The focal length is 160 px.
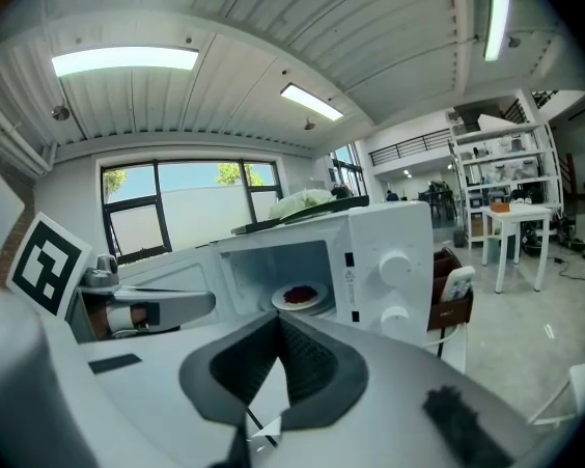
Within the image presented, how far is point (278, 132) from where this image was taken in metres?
2.897

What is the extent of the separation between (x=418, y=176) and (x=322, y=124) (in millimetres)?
2906

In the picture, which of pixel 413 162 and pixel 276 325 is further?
pixel 413 162

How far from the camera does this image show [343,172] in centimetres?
455.3

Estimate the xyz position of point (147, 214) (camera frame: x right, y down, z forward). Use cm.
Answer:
(-233.7, -32.6, 194.3)

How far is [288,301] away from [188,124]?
285.4 centimetres

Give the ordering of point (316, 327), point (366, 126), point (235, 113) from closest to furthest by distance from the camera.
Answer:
point (316, 327), point (235, 113), point (366, 126)

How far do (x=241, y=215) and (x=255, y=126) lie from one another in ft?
5.711

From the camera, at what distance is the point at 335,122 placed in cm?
290.6

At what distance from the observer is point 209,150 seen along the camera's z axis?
237.9cm

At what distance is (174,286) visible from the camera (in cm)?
27.5

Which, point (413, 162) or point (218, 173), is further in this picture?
point (413, 162)

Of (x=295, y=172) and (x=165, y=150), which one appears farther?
(x=295, y=172)

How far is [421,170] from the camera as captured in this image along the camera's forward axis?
11.282ft

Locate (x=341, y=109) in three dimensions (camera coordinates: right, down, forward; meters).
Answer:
(0.947, -2.311, 2.416)

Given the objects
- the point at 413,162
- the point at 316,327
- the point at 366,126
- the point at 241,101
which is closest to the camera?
the point at 316,327

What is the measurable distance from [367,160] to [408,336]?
5.114 m

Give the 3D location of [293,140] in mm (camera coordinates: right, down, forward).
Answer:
(34, -2214, 3390)

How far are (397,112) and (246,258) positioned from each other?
393.4 cm

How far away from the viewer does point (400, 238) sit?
161 mm

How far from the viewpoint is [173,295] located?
0.109m

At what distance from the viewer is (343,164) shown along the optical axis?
4.525 m

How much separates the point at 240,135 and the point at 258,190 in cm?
120.9
